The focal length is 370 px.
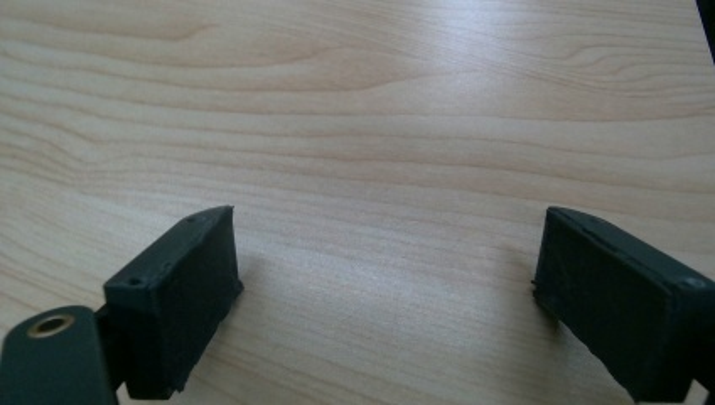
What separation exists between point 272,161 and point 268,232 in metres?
0.025

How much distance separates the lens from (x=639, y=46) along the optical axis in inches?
5.77

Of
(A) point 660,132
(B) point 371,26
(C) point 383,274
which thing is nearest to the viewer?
(C) point 383,274

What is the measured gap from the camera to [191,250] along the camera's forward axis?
6.8cm

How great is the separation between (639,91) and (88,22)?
22.3 centimetres

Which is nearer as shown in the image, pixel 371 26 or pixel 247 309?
pixel 247 309

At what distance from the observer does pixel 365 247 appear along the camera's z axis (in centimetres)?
10.7

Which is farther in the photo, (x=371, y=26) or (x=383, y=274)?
(x=371, y=26)

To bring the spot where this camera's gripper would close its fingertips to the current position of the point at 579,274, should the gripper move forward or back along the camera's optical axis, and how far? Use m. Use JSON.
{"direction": "back", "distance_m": 0.038}

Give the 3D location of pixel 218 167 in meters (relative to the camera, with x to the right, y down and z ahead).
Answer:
(-0.045, -0.011, 0.120)

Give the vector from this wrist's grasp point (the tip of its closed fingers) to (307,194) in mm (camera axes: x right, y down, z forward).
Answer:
(-24, -9, 3)

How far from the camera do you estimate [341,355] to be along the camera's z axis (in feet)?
0.308

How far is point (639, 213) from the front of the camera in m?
0.112

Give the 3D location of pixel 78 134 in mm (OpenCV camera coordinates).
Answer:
(-97, -24, 127)

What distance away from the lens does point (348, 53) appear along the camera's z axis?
14.5cm

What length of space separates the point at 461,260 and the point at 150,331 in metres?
0.079

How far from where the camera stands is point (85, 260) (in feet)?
0.345

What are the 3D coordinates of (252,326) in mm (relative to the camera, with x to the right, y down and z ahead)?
(-28, 33, 97)

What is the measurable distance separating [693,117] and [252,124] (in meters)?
0.157

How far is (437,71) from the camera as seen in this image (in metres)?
0.140

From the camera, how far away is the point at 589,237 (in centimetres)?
7.2

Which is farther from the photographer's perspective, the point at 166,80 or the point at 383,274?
the point at 166,80

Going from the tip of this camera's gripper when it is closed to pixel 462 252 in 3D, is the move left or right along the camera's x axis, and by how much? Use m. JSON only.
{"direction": "right", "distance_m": 0.022}

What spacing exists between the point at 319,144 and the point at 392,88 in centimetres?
3.6

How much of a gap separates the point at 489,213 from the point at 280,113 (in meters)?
0.078

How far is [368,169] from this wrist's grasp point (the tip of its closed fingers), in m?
0.019

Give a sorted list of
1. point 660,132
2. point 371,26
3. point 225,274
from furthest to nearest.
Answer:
point 371,26
point 660,132
point 225,274
